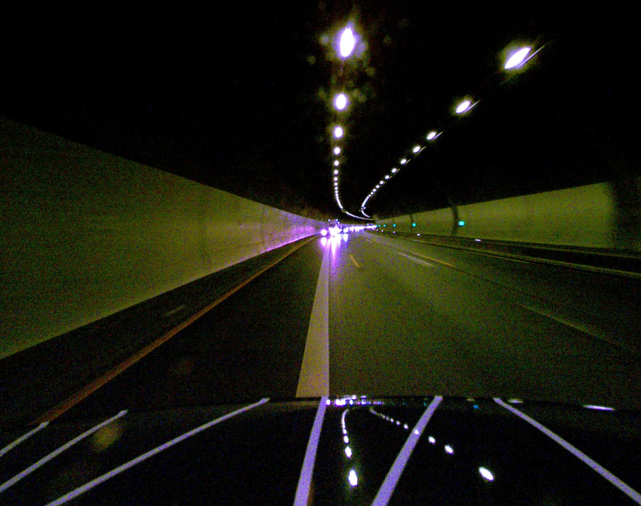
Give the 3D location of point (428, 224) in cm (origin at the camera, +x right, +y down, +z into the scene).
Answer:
(1428, -381, 4351)

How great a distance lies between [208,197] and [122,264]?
4888 millimetres

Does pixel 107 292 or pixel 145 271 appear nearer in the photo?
pixel 107 292

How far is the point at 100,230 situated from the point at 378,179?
41.4m

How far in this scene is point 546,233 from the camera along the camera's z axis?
1918cm

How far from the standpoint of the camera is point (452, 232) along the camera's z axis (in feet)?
113

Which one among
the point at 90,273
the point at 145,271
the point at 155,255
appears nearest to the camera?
the point at 90,273

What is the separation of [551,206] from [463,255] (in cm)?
648

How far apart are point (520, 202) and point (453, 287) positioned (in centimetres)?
1624

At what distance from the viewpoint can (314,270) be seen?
12.5 m

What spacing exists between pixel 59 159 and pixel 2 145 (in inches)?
35.3

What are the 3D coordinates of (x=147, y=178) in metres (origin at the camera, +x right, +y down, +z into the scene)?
(-3.88, -1.69, 7.52)

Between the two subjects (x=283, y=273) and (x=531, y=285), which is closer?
(x=531, y=285)

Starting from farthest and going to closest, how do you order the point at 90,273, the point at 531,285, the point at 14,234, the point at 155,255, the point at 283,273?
the point at 283,273 > the point at 531,285 > the point at 155,255 > the point at 90,273 > the point at 14,234

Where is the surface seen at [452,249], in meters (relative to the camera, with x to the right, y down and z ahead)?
(7.83, -0.23, 19.71)

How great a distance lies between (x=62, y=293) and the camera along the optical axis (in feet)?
17.7

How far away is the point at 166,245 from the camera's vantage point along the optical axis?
883 centimetres

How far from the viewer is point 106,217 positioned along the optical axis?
6475mm

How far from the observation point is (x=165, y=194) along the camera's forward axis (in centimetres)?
852

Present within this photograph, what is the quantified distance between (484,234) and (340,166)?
1434 cm

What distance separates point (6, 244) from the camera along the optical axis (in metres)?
4.51

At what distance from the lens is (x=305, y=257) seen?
17897 millimetres

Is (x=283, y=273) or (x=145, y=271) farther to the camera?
(x=283, y=273)
